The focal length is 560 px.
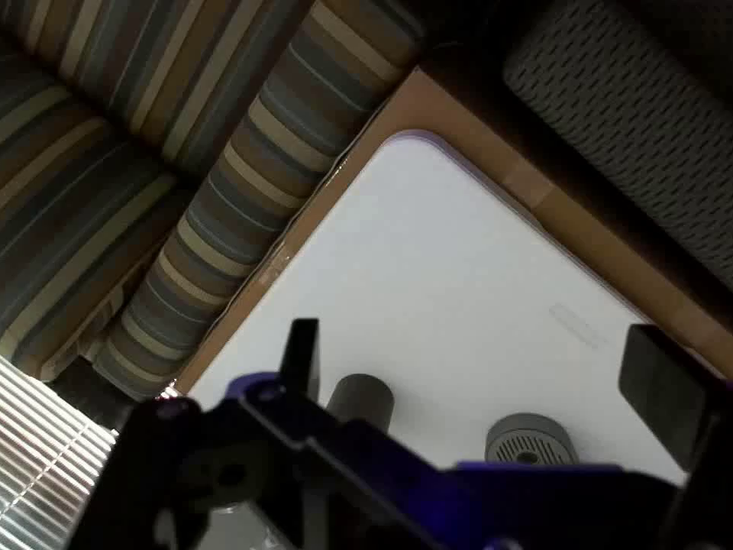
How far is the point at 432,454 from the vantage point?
78.9 centimetres

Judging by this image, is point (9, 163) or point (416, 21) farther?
point (9, 163)

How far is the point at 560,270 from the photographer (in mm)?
625

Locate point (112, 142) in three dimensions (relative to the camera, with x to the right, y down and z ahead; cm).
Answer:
(-41.7, -21.8, 92.9)

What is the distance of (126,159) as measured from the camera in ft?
3.03

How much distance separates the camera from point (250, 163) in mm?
728

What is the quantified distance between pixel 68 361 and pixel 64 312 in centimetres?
8.8

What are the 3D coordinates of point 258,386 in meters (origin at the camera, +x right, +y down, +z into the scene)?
(-0.022, 0.023, 0.116)

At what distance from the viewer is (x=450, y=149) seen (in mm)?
610

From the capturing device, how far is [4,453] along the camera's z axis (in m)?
1.18

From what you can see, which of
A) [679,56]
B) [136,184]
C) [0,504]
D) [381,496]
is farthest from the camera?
[0,504]

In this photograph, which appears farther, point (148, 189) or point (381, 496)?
point (148, 189)

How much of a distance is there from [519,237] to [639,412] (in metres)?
0.48

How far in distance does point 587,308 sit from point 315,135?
38.2 centimetres

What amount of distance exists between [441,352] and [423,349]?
0.02 metres

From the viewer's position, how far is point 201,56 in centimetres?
89.2

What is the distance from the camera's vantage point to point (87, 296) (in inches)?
32.83

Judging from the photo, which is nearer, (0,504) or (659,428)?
(659,428)

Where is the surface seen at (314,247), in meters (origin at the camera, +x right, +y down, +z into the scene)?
(-0.063, -0.034, 0.689)

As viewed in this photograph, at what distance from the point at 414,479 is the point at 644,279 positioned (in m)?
0.64

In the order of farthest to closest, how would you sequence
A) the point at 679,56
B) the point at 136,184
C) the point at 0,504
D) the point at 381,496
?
the point at 0,504 > the point at 136,184 > the point at 679,56 > the point at 381,496

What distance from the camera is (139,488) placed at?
87mm

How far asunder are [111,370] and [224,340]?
0.910ft
